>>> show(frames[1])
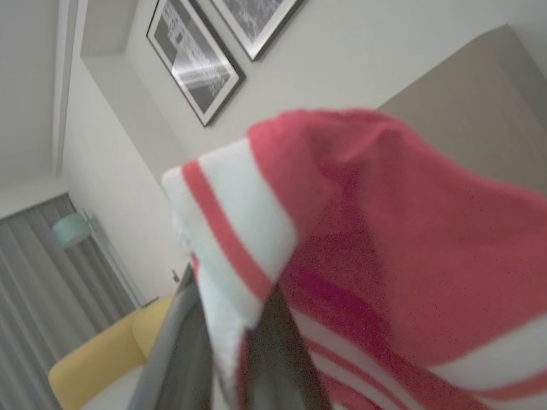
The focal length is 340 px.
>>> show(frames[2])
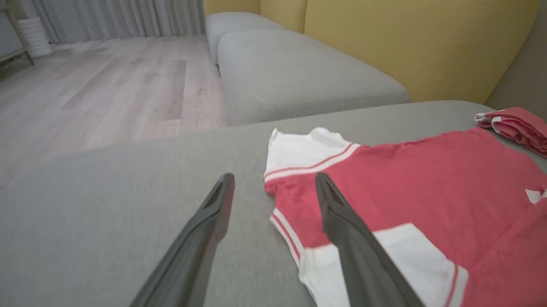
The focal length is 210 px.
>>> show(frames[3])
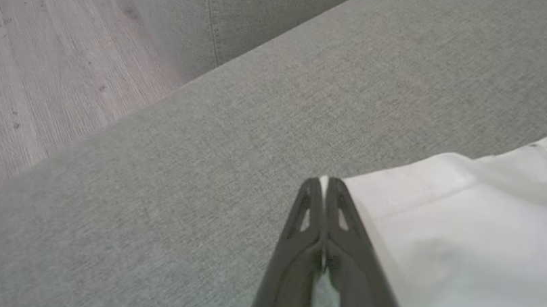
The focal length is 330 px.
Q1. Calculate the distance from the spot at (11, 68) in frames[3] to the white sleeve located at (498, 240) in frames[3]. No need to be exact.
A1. roughly 0.9 meters

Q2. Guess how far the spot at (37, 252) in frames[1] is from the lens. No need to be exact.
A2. roughly 3.0 meters

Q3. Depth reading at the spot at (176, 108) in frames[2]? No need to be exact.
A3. roughly 1.2 meters

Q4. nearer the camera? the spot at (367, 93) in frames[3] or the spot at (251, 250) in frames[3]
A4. the spot at (251, 250) in frames[3]

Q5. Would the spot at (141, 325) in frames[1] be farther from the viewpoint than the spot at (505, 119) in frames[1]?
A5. yes

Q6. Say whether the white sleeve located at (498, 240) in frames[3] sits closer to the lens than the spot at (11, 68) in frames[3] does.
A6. yes

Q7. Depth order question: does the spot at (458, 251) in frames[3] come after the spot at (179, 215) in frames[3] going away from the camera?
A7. no

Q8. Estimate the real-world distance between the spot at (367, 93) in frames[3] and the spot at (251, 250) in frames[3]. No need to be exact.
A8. roughly 0.1 meters

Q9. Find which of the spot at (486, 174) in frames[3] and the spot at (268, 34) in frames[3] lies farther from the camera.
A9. the spot at (268, 34) in frames[3]

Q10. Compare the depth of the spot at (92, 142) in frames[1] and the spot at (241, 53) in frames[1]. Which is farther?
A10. the spot at (92, 142) in frames[1]

